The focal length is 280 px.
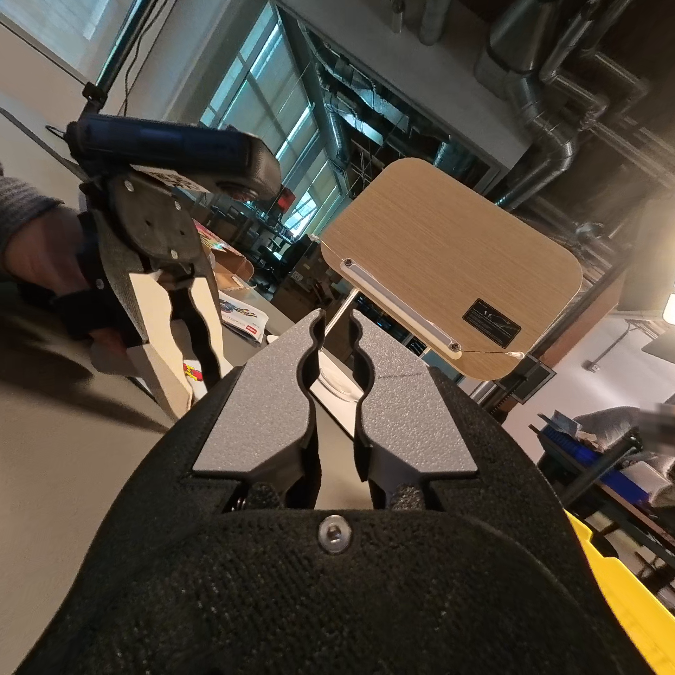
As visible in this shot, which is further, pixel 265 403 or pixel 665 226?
pixel 665 226

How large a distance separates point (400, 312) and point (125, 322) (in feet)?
1.045

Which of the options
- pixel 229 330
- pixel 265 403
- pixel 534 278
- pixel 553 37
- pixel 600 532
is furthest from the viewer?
pixel 600 532

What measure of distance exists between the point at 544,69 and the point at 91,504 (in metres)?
3.063

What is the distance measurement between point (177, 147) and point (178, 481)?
0.170m

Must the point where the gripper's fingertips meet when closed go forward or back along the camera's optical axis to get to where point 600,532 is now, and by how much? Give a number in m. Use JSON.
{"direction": "forward", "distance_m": 2.032}

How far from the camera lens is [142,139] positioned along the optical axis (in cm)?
15.5

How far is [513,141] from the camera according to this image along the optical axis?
93.97 inches

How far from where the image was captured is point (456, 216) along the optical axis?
1.430ft

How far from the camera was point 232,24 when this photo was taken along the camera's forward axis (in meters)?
2.710

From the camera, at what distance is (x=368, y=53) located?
8.135 feet

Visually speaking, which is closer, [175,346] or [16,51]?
[175,346]

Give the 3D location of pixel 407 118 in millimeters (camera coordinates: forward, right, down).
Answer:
(3256, 806, -2516)

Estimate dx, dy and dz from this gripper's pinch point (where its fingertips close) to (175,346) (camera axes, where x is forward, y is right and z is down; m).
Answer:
(0.026, -0.102, 0.019)

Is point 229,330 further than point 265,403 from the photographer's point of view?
Yes

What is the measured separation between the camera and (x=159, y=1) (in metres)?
2.442

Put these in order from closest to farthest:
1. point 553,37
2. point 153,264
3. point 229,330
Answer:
point 153,264 → point 229,330 → point 553,37

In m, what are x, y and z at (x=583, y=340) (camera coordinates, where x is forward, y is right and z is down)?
(4.199, 3.646, 0.044)

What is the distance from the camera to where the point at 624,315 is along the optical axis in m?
3.168

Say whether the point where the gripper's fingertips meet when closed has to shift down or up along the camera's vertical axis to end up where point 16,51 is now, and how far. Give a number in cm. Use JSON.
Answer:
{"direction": "up", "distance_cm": 199.1}

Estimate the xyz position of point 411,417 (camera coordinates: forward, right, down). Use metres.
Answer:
(0.077, 0.020, 0.022)

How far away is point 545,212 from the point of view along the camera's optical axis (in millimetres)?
2972

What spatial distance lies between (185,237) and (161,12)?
388.0cm

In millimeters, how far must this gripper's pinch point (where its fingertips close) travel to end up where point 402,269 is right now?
301

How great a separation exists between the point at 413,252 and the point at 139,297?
367mm

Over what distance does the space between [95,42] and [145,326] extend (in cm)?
376.5

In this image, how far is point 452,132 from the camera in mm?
2510
